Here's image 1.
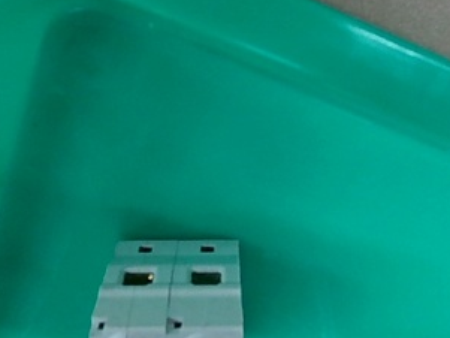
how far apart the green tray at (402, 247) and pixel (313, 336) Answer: 4.1 cm
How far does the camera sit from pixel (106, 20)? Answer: 14.2 cm
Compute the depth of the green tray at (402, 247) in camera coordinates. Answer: 16.6 cm
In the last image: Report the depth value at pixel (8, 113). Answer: 15.0 cm
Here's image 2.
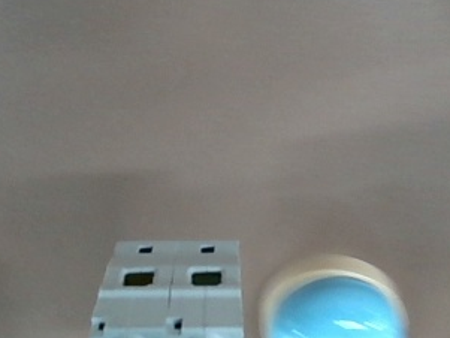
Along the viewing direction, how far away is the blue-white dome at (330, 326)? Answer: 24.1 cm
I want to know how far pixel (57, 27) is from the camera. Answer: 22.7 cm
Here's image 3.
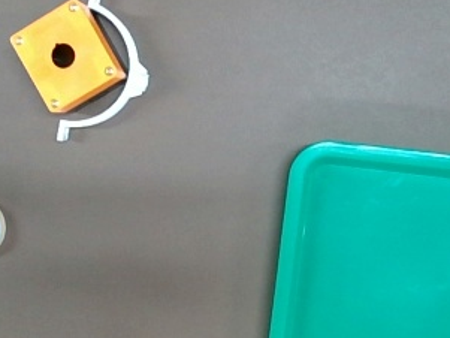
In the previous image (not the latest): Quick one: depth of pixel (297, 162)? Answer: 24.6 cm
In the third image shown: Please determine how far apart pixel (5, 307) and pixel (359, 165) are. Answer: 39.6 cm
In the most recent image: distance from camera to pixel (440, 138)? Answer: 56.1 cm
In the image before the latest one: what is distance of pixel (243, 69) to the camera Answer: 23.1 cm
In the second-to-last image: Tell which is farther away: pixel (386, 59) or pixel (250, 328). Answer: pixel (250, 328)
